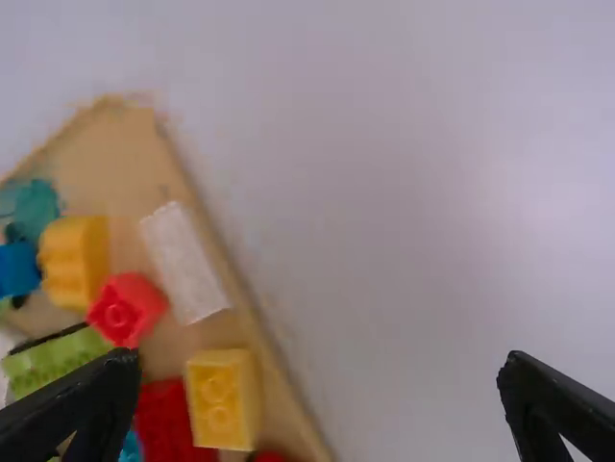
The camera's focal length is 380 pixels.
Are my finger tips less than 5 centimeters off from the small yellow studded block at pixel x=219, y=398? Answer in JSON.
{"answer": false}
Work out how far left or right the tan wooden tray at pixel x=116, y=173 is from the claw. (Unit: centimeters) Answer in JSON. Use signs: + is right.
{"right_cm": -12.1}
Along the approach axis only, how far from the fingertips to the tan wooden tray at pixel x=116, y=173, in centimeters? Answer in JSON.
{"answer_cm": 14.8}
